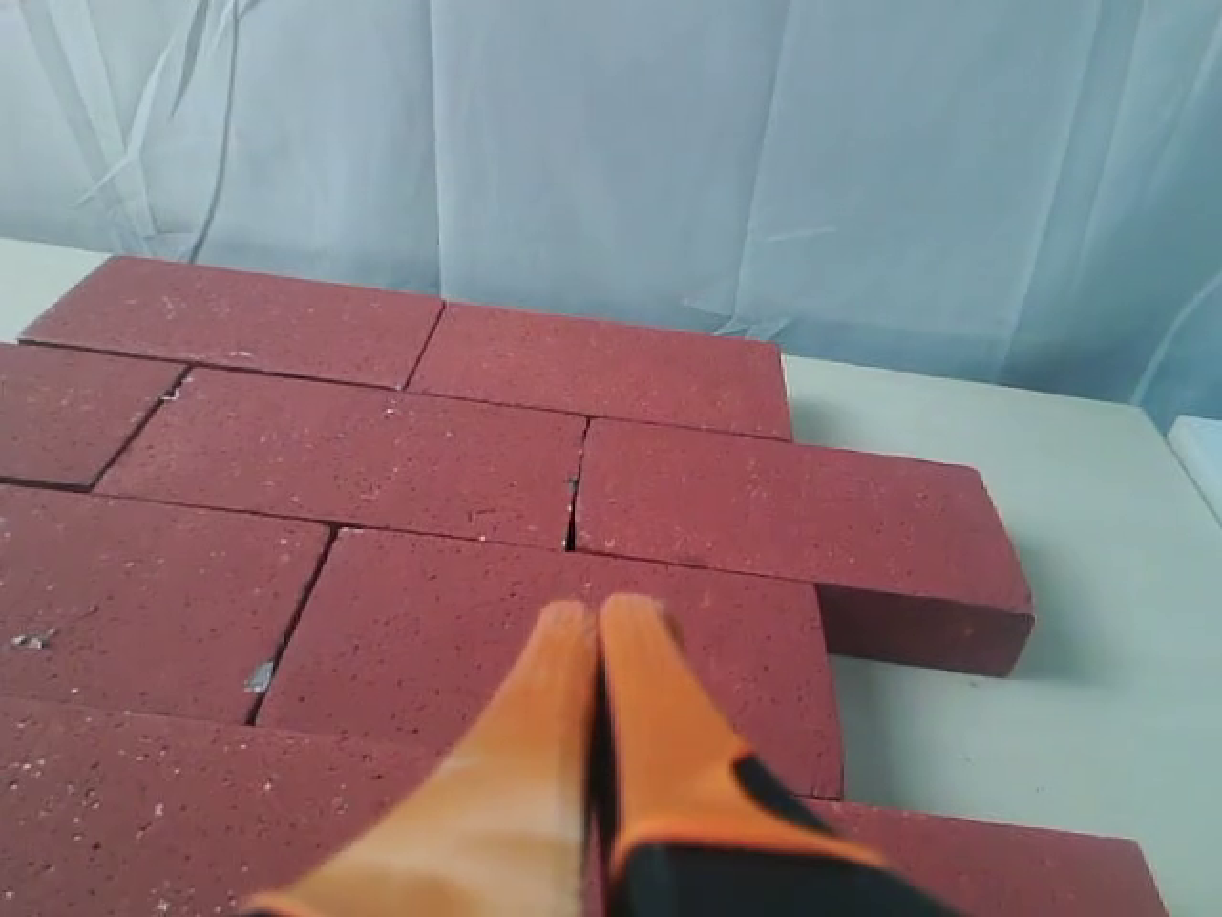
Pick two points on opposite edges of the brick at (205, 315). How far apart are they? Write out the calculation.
Actual span ≈ 23.5 cm
Opposite edges: (63, 296), (423, 344)
Span in pixels = √((423 − 63)² + (344 − 296)²) = 363 px
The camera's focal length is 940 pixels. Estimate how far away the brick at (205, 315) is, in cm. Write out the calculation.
Depth = focal length × actual span / span in pixels = 940 × 23.5 / 363 = 60.9 cm
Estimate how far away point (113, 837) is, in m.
0.333
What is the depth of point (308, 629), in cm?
41.6
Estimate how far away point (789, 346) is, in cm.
78.0
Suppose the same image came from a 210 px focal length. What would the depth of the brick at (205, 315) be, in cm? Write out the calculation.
Depth = focal length × actual span / span in pixels = 210 × 23.5 / 363 = 13.6 cm
